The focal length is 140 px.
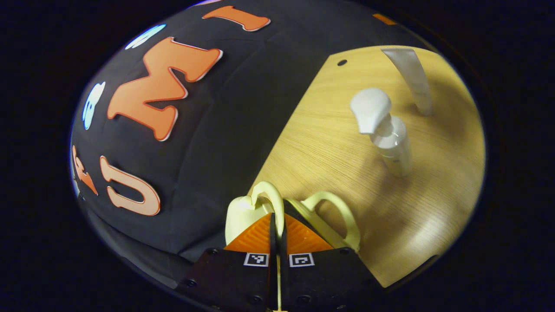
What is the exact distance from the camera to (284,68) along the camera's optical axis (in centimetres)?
43.4

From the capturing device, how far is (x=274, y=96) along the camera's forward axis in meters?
0.472

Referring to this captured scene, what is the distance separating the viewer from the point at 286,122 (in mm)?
546

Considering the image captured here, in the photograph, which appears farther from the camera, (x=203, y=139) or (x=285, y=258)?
(x=203, y=139)

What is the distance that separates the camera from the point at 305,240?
0.279 ft

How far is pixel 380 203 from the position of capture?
19.1 centimetres

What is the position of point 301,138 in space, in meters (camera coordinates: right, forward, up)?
(0.082, 0.456, 0.080)

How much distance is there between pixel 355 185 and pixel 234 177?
1.447 ft

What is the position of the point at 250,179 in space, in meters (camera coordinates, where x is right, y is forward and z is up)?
(-0.109, 0.570, -0.096)

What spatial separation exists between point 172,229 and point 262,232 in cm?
75.7

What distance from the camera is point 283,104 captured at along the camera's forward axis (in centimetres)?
50.6

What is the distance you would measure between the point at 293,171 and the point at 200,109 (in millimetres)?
394

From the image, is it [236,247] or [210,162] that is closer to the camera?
[236,247]

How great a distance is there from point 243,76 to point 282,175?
1.383ft

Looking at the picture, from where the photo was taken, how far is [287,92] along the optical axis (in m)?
0.491

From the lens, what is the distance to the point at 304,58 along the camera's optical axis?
44.1 cm

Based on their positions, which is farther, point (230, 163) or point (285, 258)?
point (230, 163)

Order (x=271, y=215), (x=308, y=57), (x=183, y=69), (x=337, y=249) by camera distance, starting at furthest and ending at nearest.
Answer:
(x=308, y=57) → (x=183, y=69) → (x=271, y=215) → (x=337, y=249)

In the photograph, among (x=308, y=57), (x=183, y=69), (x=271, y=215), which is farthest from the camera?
(x=308, y=57)

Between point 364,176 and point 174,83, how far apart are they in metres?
0.631

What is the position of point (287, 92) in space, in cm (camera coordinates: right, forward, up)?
(4.1, 48.8, 30.0)

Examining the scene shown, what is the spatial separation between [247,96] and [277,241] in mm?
479

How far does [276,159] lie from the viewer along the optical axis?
52.7 cm
